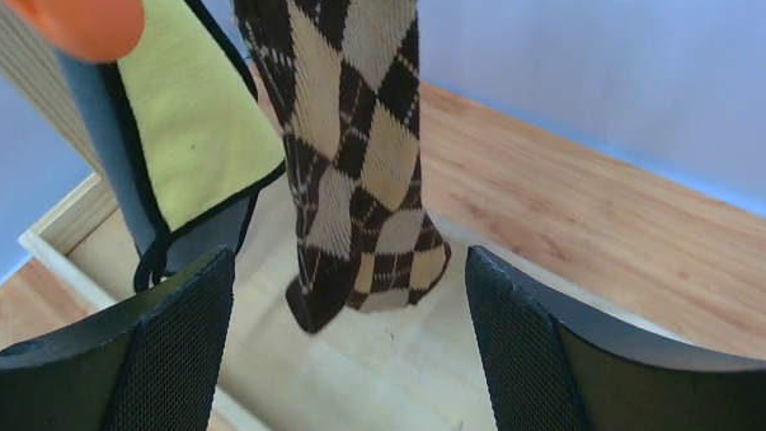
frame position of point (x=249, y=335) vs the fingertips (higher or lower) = Lower.
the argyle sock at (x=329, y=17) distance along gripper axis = 2 inches.
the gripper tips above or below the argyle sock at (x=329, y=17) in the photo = Below.
